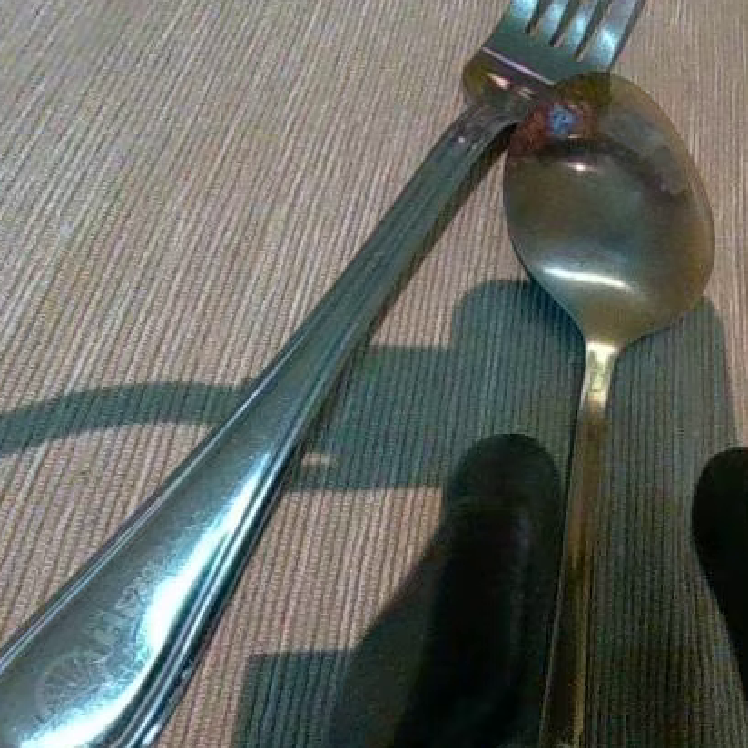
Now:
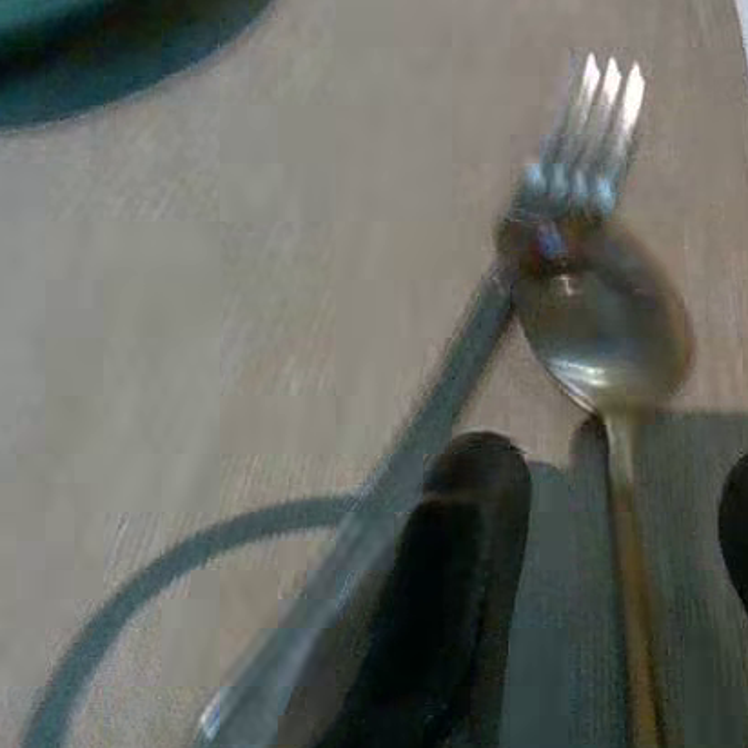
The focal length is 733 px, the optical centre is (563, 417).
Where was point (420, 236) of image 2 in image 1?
[368, 61]
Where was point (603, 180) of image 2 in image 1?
[609, 30]
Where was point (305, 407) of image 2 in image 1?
[192, 259]
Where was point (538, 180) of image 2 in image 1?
[526, 17]
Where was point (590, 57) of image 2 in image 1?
out of view
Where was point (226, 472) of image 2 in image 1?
[72, 330]
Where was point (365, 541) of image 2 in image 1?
[253, 447]
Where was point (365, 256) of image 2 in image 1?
[294, 73]
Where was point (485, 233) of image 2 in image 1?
[452, 73]
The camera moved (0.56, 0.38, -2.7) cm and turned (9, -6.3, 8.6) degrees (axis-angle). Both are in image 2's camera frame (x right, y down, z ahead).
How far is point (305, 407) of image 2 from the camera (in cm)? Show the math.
In image 1: (192, 259)
Lens distortion: small
Corrected for the turn = (192, 259) rotated by (-9, 6.3, -8.6) degrees = (283, 428)
Parallax in x = 283 - 305 = -22 px
Pixels from centre = 283 - 563 = -280 px
Depth = (focal length × move right - pixels from centre × move ahead) / parallax = (733 × 0.56 - (-280) × (-2.7)) / (-22) = (410.48 - 756) / (-22) = -345.52 / (-22) = 15.7 cm
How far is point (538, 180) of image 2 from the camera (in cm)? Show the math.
In image 1: (526, 17)
Lens distortion: small
Corrected for the turn = (526, 17) rotated by (-9, 6.3, -8.6) degrees = (559, 160)
Parallax in x = 559 - 538 = 21 px
Pixels from centre = 559 - 563 = -4 px
Depth = (focal length × move right - pixels from centre × move ahead) / parallax = (733 × 0.56 - (-4) × (-2.7)) / 21 = (410.48 - 10.8) / 21 = 399.68 / 21 = 19.0 cm
